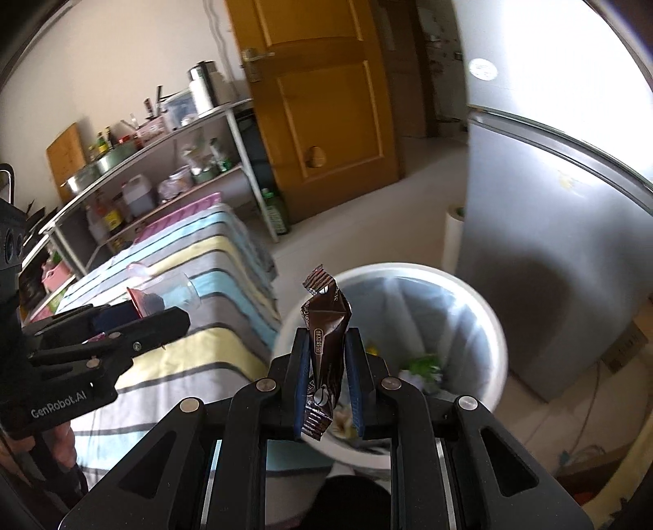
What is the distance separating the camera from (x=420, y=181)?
1.51m

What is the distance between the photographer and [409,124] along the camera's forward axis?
224.3cm

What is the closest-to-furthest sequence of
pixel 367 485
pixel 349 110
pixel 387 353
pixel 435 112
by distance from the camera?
pixel 367 485, pixel 387 353, pixel 349 110, pixel 435 112

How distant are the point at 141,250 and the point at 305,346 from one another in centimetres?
53.6

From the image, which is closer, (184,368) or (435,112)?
(184,368)

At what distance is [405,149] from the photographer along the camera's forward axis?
2.03 meters

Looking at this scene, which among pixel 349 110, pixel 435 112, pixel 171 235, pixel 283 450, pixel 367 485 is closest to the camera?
pixel 283 450

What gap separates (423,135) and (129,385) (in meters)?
2.96

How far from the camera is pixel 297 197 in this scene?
1.30 meters

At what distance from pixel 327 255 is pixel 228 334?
903mm

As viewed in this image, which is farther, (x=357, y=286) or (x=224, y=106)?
(x=224, y=106)

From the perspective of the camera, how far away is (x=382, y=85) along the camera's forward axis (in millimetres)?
1093

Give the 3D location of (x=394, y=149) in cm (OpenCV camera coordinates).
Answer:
(42.8, -77.2, 137.6)

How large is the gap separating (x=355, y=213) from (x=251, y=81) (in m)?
0.88

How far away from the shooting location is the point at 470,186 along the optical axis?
47.0 centimetres

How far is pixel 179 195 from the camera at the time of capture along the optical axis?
1138 millimetres

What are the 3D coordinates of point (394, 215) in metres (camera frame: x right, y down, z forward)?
(0.365, -0.307, 1.259)

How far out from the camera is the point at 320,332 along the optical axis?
11.7cm

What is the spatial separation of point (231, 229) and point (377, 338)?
1.069 feet

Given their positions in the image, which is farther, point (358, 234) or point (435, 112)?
point (435, 112)

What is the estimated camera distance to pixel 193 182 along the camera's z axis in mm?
1165

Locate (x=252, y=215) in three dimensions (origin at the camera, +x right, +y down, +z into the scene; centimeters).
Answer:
(-45.3, -37.1, 150.8)

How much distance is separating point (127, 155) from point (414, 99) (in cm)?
257.1
